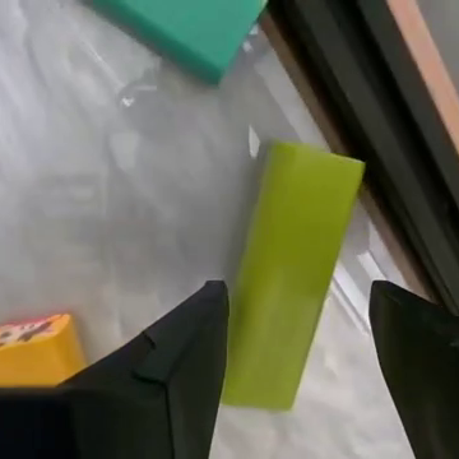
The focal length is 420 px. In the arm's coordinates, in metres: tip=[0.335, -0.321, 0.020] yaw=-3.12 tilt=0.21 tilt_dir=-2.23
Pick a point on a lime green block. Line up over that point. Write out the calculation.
Lime green block: pixel (297, 269)
Where the gripper would land: (298, 300)
Offset right in the image ≈ -0.001 m
Offset up in the image ≈ 0.009 m
Image right, in the arm's axes = (cos(yaw), sin(yaw)) = (cos(-3.12), sin(-3.12)) = (-1.000, -0.022)
Image up, in the arm's axes = (-sin(yaw), cos(yaw)) = (0.022, -1.000)
Move = offset right * image right + offset up * image up = -0.001 * (-1.000, -0.022) + 0.009 * (0.022, -1.000) = (0.001, -0.009) m
Goal = tip + move = (0.335, -0.321) + (0.001, -0.009) = (0.336, -0.330) m
Length of the move = sqrt(0.001^2 + (-0.009)^2) = 0.009 m
Lined up already (within 0.02 m)? 0.009 < 0.02, so yes
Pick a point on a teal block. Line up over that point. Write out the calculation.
Teal block: pixel (184, 27)
Where the gripper would land: (298, 300)
Offset right in the image ≈ -0.028 m
Offset up in the image ≈ 0.067 m
Image right, in the arm's axes = (cos(yaw), sin(yaw)) = (cos(-3.12), sin(-3.12)) = (-1.000, -0.022)
Image up, in the arm's axes = (-sin(yaw), cos(yaw)) = (0.022, -1.000)
Move = offset right * image right + offset up * image up = -0.028 * (-1.000, -0.022) + 0.067 * (0.022, -1.000) = (0.029, -0.066) m
Goal = tip + move = (0.335, -0.321) + (0.029, -0.066) = (0.364, -0.387) m
Length of the move = sqrt(0.029^2 + (-0.066)^2) = 0.072 m
Lined up already (within 0.02 m)? 0.072 >= 0.02, so no
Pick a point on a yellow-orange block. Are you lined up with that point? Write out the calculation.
Yellow-orange block: pixel (23, 347)
Where the gripper would land: (298, 300)
Offset right in the image ≈ -0.072 m
Offset up in the image ≈ -0.012 m
Image right, in the arm's axes = (cos(yaw), sin(yaw)) = (cos(-3.12), sin(-3.12)) = (-1.000, -0.022)
Image up, in the arm's axes = (-sin(yaw), cos(yaw)) = (0.022, -1.000)
Move = offset right * image right + offset up * image up = -0.072 * (-1.000, -0.022) + (-0.012) * (0.022, -1.000) = (0.072, 0.014) m
Goal = tip + move = (0.335, -0.321) + (0.072, 0.014) = (0.407, -0.307) m
Length of the move = sqrt(0.072^2 + 0.014^2) = 0.073 m
Lined up (within 0.02 m)? 0.073 >= 0.02, so no
